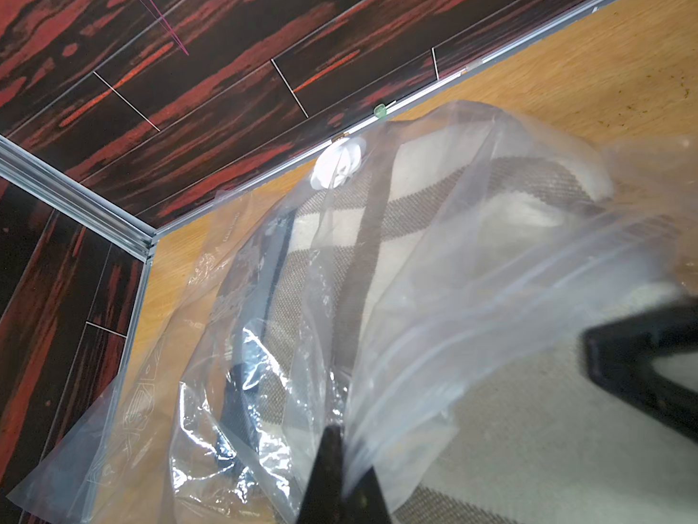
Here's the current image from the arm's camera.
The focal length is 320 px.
camera to the spot at (171, 114) distance pls
1. 0.165 m 2. 0.284 m 3. 0.096 m 4. 0.487 m
Answer:
4
Distance from the spot at (209, 141) to the spot at (276, 184)?
1. 0.067 m 2. 0.261 m 3. 0.132 m 4. 0.034 m
Answer:
3
Roughly how far is the spot at (354, 486) from the spot at (57, 337) in the actual scene?
1. 0.663 m 2. 1.034 m
Answer:
1
Is the spot at (354, 486) in front of the spot at (57, 337), as seen from the camera?
1. No 2. Yes
Answer:
2
Based on this photo, what's the distance between the spot at (562, 82) and the spot at (125, 192)?
1. 2.450 m 2. 1.325 m 3. 0.388 m 4. 0.717 m
Answer:
4
How much distance separates the camera from the spot at (209, 141)?
1. 0.536 m 2. 1.150 m 3. 0.366 m 4. 0.785 m
Answer:
1
Find the distance between the spot at (276, 184) and the camera.
1. 0.554 m 2. 0.390 m
Answer:
1
In this image, is the spot at (562, 82) over 0.2 m away from the camera?
1. No 2. Yes
Answer:
2
